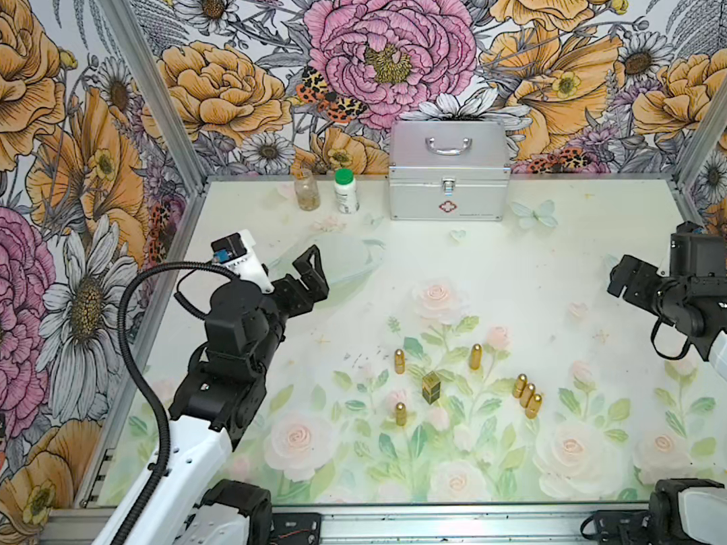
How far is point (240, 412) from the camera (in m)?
0.560
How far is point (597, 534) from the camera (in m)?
0.755
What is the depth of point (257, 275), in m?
0.676
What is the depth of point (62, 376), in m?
0.806
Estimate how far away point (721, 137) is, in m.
1.143
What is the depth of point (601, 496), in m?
0.799
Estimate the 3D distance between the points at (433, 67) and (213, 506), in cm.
84.3
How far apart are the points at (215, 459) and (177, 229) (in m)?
0.804
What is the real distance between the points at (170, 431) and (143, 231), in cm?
64.9
